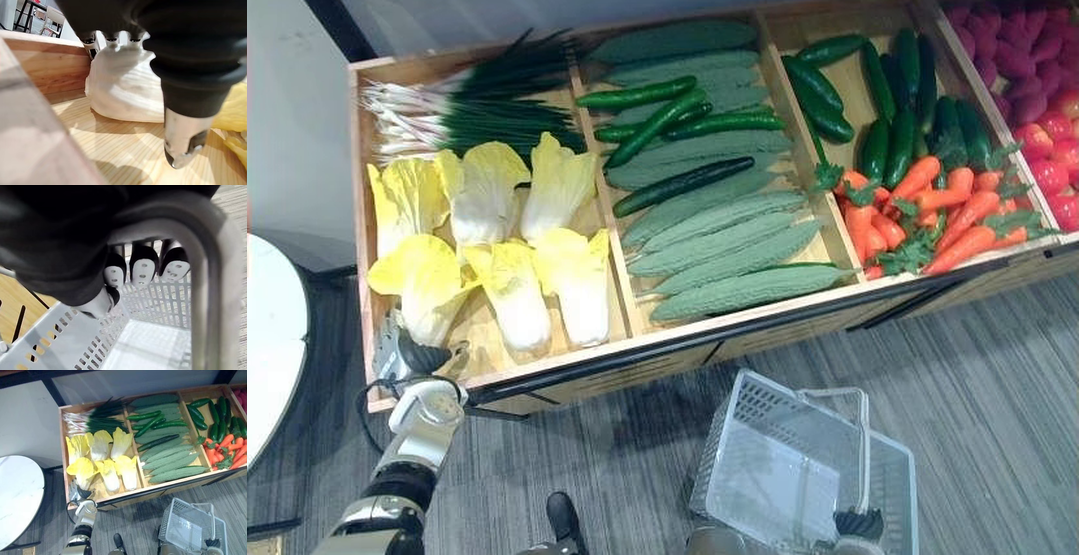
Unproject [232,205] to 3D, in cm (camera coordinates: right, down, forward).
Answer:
(75.7, -50.4, 112.8)

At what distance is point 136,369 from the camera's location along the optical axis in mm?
302

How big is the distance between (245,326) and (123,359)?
462 millimetres

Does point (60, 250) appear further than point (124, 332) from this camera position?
No

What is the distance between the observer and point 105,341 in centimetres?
32.1

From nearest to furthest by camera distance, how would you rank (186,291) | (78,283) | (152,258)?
(78,283)
(152,258)
(186,291)

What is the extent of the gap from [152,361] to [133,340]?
0.218 feet

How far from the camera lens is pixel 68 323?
23.9cm

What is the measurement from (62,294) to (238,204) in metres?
1.412

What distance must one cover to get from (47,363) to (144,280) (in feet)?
0.683

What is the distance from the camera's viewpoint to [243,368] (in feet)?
1.395

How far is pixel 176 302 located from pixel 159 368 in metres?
0.138

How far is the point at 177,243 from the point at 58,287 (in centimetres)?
7.4

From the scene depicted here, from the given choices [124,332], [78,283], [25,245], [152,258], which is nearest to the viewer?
[25,245]

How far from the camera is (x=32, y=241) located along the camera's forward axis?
0.169ft

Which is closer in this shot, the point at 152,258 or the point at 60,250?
the point at 60,250

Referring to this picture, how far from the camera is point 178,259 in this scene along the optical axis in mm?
93

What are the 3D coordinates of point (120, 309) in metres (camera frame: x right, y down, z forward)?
(-0.007, 0.079, 0.361)

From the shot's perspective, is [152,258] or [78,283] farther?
[152,258]

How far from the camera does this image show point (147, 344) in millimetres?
337

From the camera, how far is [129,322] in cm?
39.7

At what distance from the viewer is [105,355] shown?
32.4cm

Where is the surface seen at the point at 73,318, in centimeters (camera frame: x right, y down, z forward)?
(-8.6, 7.1, 24.7)
